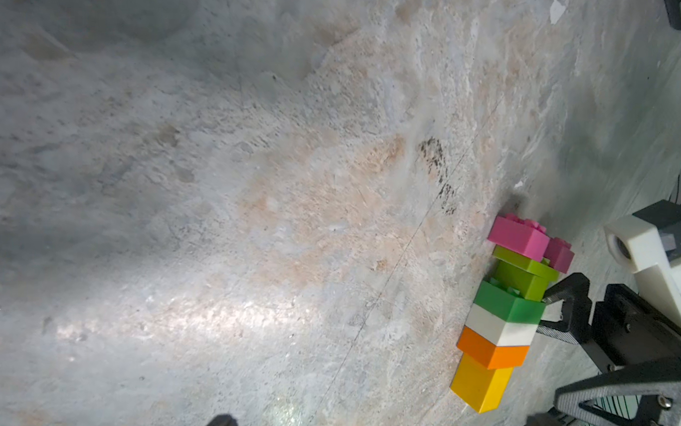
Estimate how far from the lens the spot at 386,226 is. 0.190 m
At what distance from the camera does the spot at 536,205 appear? 0.279 m
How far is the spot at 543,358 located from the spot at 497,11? 0.382 m
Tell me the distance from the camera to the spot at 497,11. 0.194 m
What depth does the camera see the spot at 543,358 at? 0.390 m
